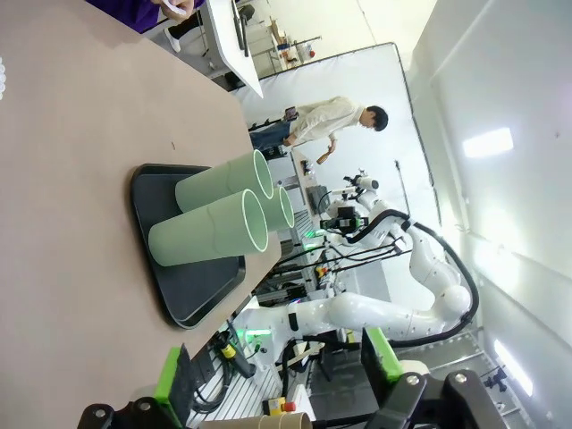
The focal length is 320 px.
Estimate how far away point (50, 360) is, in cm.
22.5
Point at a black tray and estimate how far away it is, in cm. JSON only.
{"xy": [189, 288], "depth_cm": 51.2}
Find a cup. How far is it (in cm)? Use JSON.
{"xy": [227, 227], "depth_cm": 39.3}
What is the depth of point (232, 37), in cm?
139.1
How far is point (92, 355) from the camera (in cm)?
27.8
